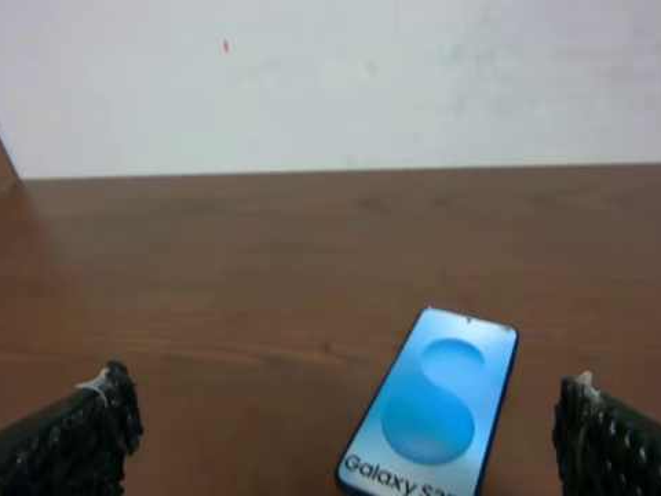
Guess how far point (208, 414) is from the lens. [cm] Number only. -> 30
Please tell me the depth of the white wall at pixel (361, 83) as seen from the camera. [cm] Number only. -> 56
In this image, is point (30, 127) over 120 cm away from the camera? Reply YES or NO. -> NO
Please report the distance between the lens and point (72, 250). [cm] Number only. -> 50
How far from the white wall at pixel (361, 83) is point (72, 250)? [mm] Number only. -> 388
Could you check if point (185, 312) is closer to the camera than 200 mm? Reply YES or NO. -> NO
